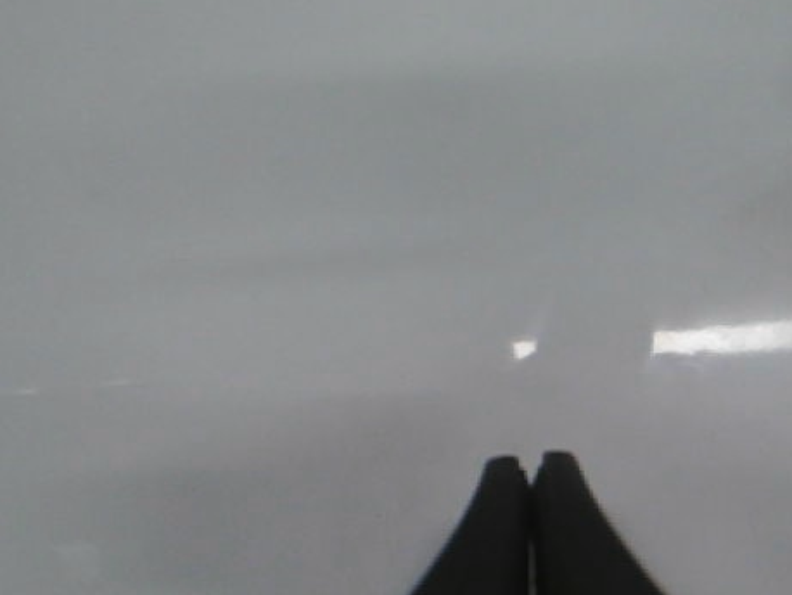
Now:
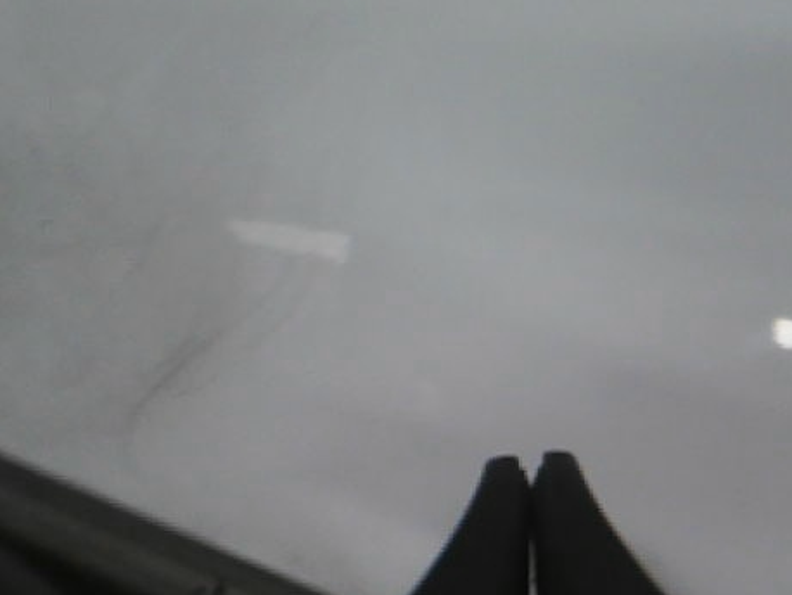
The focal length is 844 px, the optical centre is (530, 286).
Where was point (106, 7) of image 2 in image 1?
out of view
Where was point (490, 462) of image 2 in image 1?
on the gripper
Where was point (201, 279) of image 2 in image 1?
out of view
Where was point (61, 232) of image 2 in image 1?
out of view
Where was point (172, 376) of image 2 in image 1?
out of view
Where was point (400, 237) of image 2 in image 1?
out of view
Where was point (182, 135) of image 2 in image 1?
out of view
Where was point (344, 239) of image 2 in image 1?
out of view
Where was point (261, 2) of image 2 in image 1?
out of view
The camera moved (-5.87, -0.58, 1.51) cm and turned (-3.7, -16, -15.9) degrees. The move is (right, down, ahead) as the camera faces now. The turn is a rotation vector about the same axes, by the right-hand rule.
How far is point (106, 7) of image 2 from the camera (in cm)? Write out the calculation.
Match in image 1: out of view, so can't triangulate
Estimated depth ≈ 22.1 cm
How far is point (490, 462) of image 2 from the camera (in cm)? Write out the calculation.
Match in image 1: it moves with the camera, so can't triangulate
Estimated depth ≈ 10.9 cm
